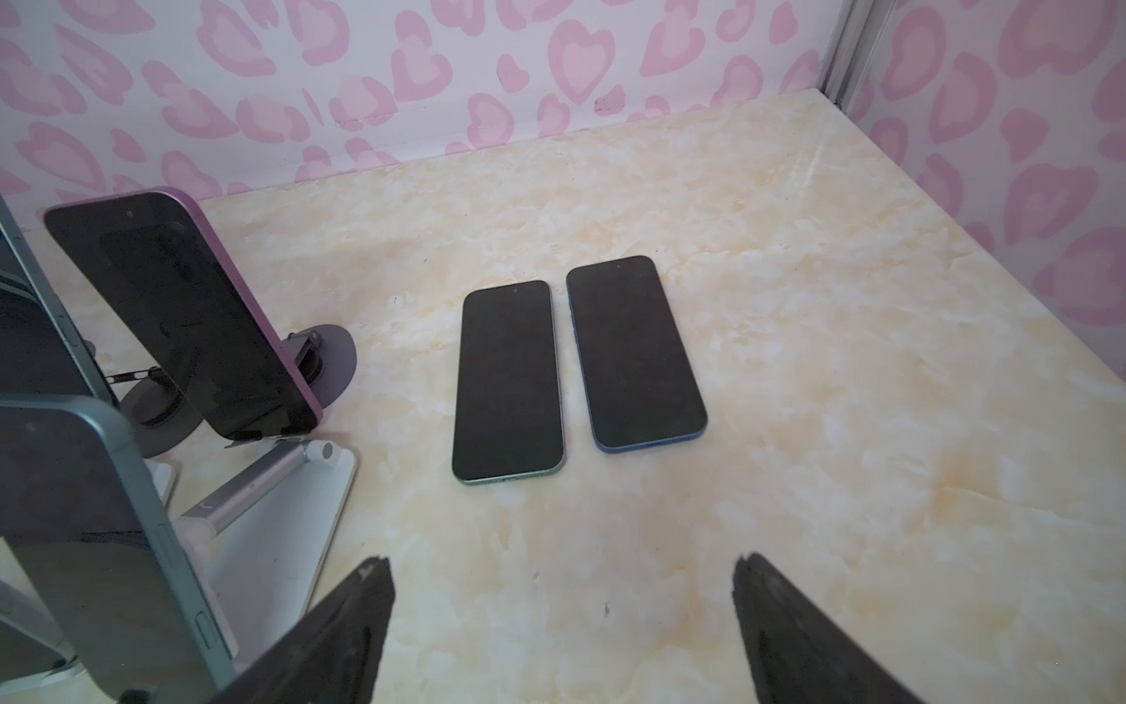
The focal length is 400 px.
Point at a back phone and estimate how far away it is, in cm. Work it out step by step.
Pixel: (510, 416)
Opposite edges: (457, 385), (557, 377)
Apparent span = sqrt((557 - 457)**2 + (385 - 377)**2) = 100 px
True span ~ 6.9 cm
Depth = focal length * true span / apparent span = 400 * 6.9 / 100 = 27.6 cm
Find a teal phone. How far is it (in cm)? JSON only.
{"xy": [135, 585], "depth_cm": 14.8}
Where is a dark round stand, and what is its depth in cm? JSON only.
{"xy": [322, 345], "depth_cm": 31.8}
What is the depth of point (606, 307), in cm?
29.5
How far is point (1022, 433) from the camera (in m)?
0.22
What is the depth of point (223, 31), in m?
0.39
